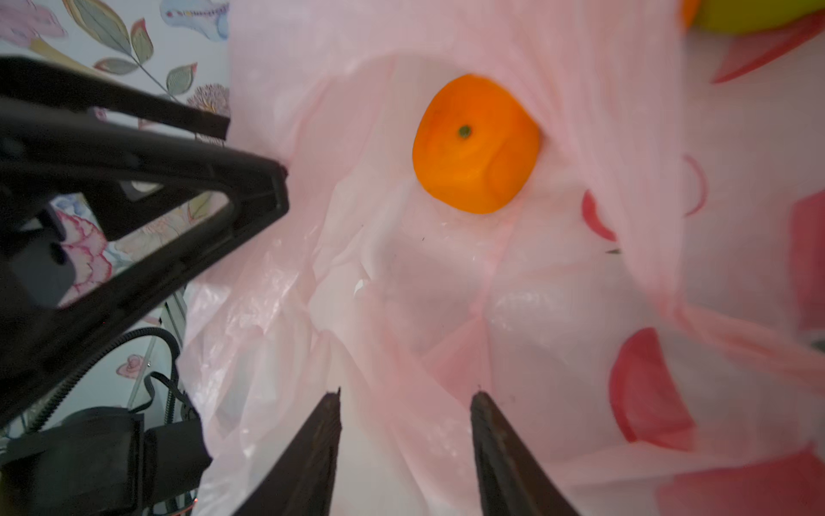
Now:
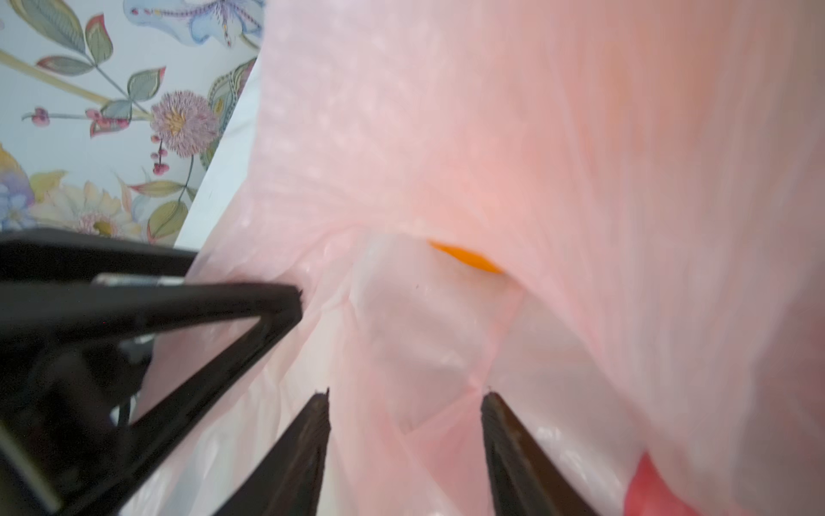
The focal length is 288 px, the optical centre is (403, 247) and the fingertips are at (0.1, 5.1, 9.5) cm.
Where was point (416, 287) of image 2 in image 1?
[422, 240]
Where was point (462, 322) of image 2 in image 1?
[463, 260]
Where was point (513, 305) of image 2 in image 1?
[505, 239]
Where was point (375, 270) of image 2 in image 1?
[386, 233]
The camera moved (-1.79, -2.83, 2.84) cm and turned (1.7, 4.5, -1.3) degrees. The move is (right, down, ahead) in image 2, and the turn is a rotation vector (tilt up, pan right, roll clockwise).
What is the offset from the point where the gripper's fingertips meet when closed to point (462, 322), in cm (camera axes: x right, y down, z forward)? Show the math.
In image 1: (463, 260)
Lens distortion: small
With the camera's turn undone = (463, 260) rotated by (-1.7, -4.5, 1.3) degrees = (439, 269)
Disparity in y = 269 − 322 = -53 px
Pixels from centre = 269 − 247 = 22 px
Depth = (focal length × move down − pixels from centre × move ahead) ÷ disparity = (288 × (-2.83) − 22 × 2.84) ÷ (-53) = (-815.04 − 62.48) ÷ (-53) = -877.52 ÷ (-53) = 16.6 cm
Right of the camera ≈ 3.4 cm
Down from the camera ≈ 4.0 cm
Offset = (right, down, depth) − fingertips = (3.4, 4.0, 16.6) − (0.1, 5.1, 9.5) = (3.3, -1.1, 7.1) cm
Between the fingers? no
